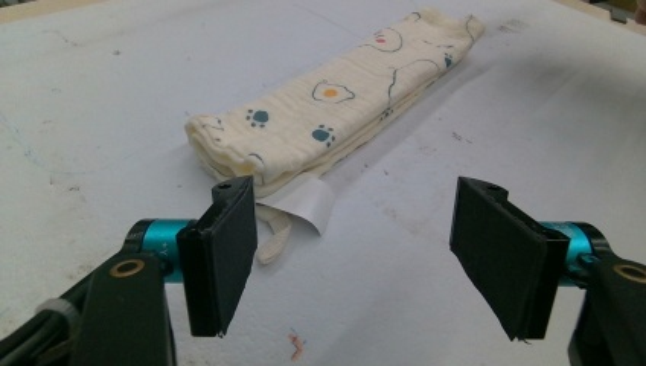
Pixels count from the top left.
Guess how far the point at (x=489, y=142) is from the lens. 10.0 inches
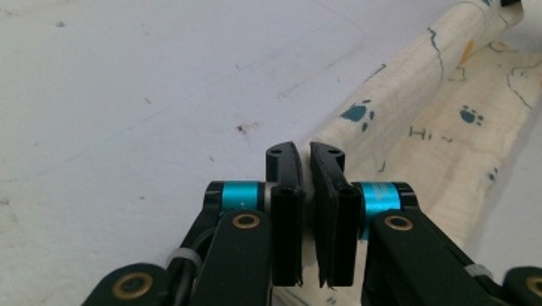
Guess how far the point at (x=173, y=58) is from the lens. 8.6 inches
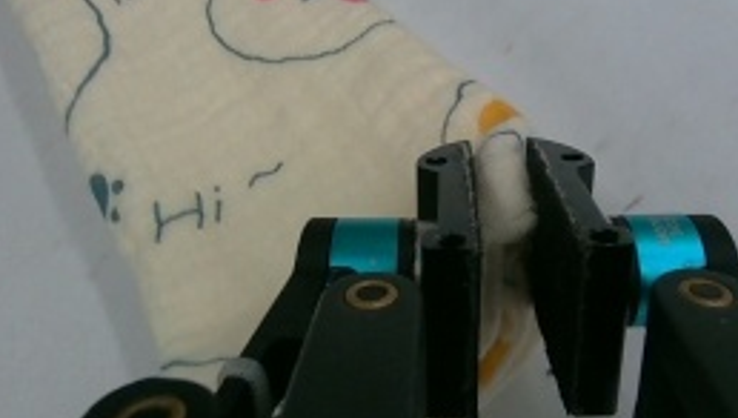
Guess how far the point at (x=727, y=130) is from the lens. 4.7 inches
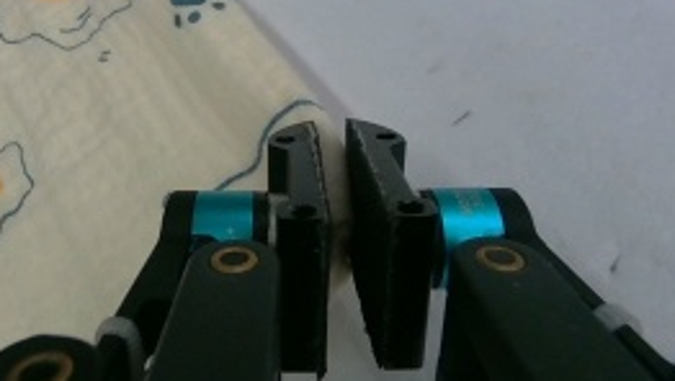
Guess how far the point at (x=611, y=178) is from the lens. 4.6 inches
